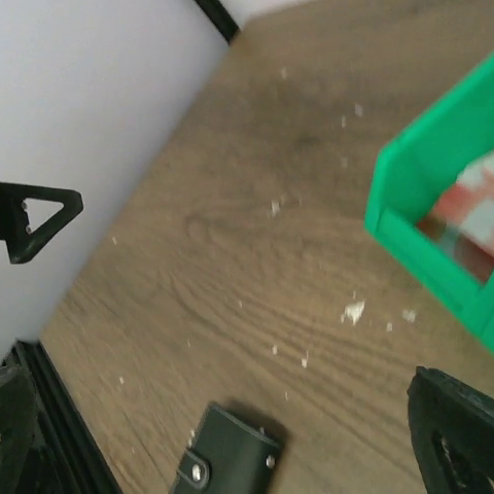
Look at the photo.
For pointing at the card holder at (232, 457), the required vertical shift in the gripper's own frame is down.
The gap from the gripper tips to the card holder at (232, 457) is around 24.7 centimetres.
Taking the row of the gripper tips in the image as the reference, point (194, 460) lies below it.
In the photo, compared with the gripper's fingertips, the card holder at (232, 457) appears lower.
